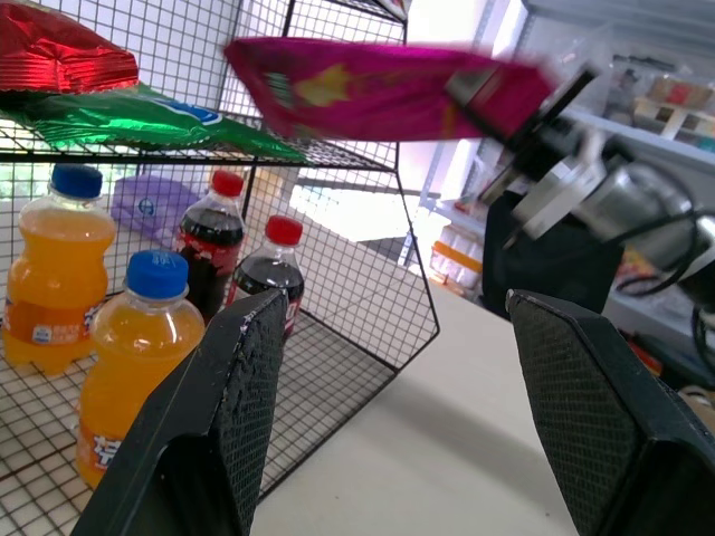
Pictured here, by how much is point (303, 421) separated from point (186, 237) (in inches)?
7.39

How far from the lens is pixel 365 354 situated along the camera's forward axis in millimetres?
491

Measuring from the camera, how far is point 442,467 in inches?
14.84

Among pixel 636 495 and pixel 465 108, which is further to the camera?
pixel 465 108

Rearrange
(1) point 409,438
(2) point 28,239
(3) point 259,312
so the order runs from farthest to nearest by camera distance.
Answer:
1. (1) point 409,438
2. (2) point 28,239
3. (3) point 259,312

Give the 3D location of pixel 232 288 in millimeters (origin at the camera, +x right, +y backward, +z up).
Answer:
(-97, -346, -15)

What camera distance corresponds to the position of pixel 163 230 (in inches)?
21.09

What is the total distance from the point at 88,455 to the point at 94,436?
17mm

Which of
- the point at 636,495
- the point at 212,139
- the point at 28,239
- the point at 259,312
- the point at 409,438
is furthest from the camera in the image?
the point at 409,438

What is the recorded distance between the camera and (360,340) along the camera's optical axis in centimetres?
51.3

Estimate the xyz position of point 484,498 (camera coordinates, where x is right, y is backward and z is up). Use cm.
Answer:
(10.5, -36.1, -19.0)

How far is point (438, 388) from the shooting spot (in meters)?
0.479

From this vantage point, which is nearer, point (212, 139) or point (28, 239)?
point (212, 139)

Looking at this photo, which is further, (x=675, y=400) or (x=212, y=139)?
(x=212, y=139)

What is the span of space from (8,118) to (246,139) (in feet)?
0.352

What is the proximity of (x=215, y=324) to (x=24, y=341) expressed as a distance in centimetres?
31.4

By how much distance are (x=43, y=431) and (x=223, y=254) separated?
0.603 ft

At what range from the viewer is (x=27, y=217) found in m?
0.284

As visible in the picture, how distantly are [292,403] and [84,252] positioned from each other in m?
0.204

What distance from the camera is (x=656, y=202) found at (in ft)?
1.036

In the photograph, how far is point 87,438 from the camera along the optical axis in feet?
0.795

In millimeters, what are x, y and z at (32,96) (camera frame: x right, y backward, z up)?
(-116, -156, 62)

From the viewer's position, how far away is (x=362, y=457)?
35.7 cm
